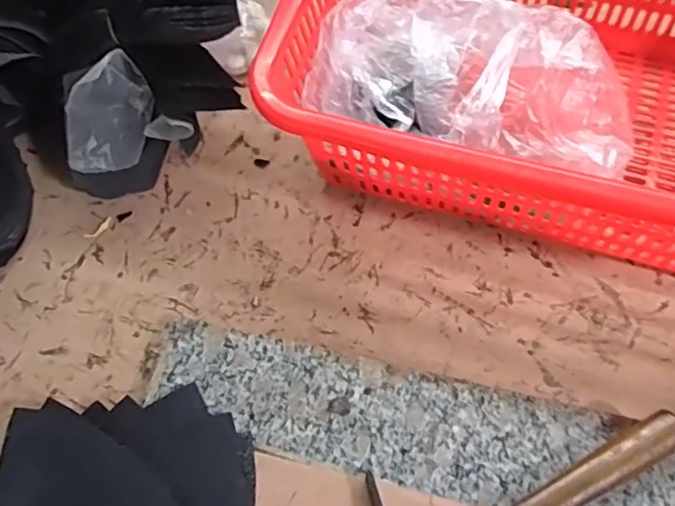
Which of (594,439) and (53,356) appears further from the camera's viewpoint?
(53,356)

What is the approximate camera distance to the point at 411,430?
42.8 cm

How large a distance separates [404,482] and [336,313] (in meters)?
0.146

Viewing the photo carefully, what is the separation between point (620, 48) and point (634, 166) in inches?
5.54

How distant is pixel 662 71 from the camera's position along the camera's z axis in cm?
60.2

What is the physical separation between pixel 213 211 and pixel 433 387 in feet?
0.821

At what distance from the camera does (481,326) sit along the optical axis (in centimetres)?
48.5

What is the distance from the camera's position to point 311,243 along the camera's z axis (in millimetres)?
531

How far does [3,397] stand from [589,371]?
1.477 ft

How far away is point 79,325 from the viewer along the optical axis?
500mm

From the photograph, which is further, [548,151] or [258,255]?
[258,255]

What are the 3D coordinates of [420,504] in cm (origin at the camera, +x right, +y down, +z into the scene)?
(5.5, 16.9, 40.1)

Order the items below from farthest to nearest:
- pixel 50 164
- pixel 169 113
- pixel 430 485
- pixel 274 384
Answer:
pixel 50 164 > pixel 169 113 > pixel 274 384 > pixel 430 485

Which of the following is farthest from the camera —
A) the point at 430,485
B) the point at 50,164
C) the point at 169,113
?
the point at 50,164

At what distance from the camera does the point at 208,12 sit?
47.3 cm

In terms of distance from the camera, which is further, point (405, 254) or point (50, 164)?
point (50, 164)

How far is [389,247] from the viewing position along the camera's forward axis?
0.526 metres

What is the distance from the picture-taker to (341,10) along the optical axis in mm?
515

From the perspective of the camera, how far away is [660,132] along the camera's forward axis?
0.566 metres

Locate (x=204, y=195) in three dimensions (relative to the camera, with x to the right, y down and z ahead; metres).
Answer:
(-0.120, -0.051, 0.560)

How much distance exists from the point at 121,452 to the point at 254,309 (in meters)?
0.149

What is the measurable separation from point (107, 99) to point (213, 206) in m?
0.122

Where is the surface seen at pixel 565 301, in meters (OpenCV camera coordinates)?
(0.184, 0.040, 0.494)
